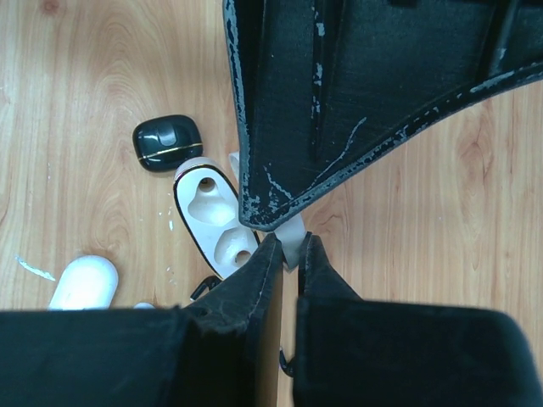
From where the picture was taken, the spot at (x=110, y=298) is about 30 centimeters away.
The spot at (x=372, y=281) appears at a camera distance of 38 centimeters.
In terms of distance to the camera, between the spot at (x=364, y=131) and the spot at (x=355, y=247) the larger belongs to the spot at (x=355, y=247).
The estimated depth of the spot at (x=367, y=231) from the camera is 38 centimeters.
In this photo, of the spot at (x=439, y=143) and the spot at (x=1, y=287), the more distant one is the spot at (x=439, y=143).
